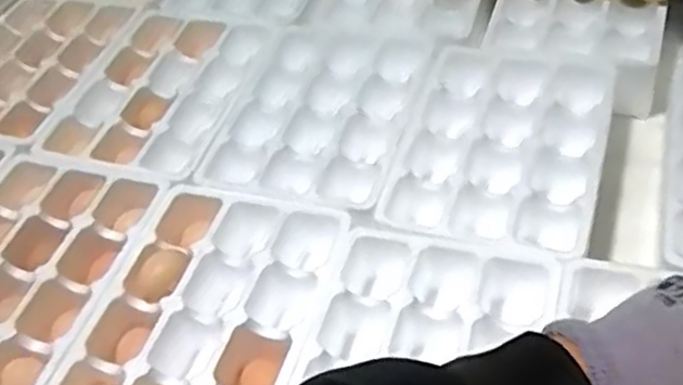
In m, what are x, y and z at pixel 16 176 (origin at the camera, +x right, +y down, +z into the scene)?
(-0.327, -0.018, 0.813)

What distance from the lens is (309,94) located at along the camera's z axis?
814 mm

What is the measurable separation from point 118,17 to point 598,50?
0.588m

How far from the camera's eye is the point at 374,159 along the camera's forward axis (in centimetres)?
73.0

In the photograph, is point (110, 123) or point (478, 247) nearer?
point (478, 247)

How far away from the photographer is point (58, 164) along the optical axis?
2.700 ft

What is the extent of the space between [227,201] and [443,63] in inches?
10.45

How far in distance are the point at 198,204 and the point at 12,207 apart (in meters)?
0.190

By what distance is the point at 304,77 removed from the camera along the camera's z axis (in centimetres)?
83.5

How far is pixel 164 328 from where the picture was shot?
65.8 centimetres

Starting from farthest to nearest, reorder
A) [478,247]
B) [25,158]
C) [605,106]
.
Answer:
[25,158] → [605,106] → [478,247]

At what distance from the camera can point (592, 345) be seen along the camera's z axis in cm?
31.0

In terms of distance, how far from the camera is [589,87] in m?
0.782

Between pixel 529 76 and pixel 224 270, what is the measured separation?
37.5cm

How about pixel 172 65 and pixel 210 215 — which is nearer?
pixel 210 215

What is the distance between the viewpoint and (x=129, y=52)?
93.5 cm

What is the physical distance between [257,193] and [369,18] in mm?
283

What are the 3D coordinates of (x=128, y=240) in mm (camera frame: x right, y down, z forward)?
(-193, 42, 726)

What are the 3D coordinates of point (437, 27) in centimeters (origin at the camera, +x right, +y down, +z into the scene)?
(11.2, -19.2, 87.6)

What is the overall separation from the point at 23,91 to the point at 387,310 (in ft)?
1.768

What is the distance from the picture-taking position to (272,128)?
2.594 feet

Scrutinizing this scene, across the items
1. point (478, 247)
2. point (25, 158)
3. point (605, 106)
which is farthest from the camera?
point (25, 158)

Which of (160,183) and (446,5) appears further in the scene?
(446,5)
